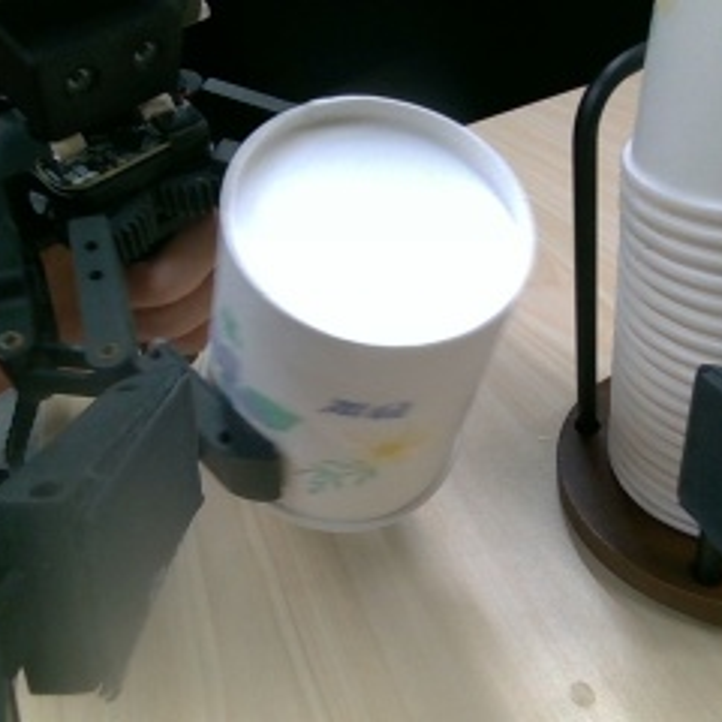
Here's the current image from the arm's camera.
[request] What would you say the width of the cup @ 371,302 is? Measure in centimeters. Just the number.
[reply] 4.9
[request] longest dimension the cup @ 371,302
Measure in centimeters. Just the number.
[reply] 9.4
